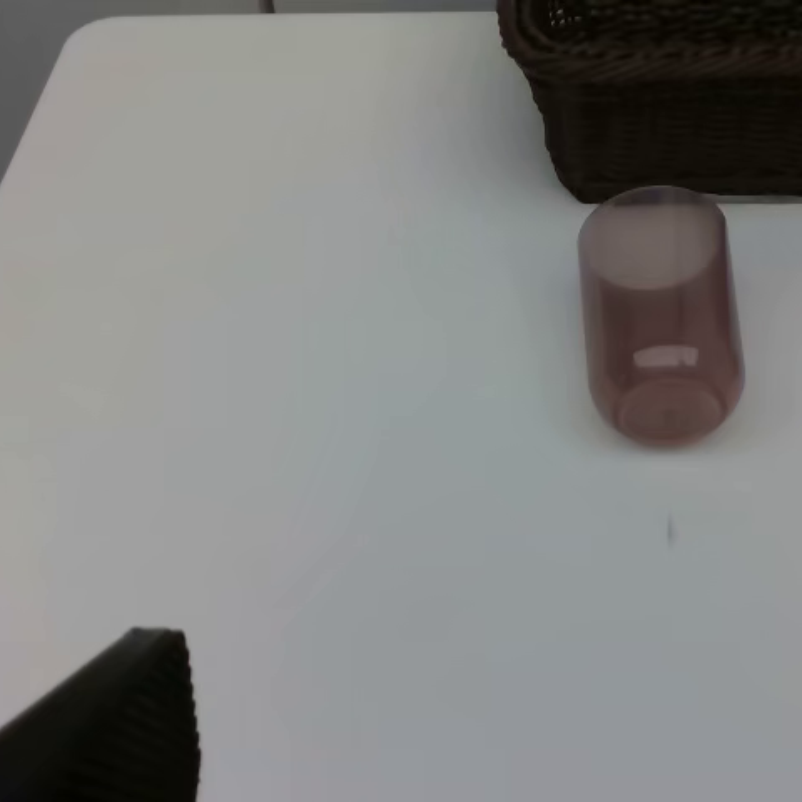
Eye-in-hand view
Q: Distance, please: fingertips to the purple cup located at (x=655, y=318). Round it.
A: About 29 cm.
